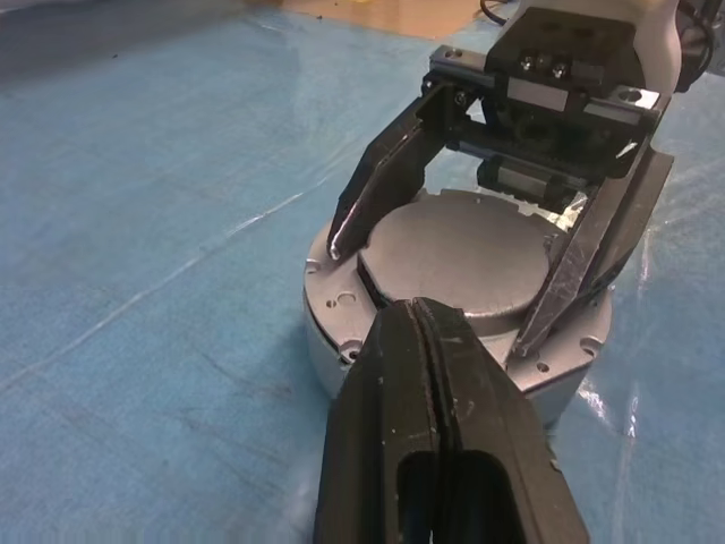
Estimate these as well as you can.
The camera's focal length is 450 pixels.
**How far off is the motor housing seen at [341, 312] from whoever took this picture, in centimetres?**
12.6 cm

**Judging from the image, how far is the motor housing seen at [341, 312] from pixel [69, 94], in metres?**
0.322 m

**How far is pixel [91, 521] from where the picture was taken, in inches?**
4.5 in

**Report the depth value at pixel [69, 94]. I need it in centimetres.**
32.3 cm

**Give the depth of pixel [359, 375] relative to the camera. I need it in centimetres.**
7.0 cm

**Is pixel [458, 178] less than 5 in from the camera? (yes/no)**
no

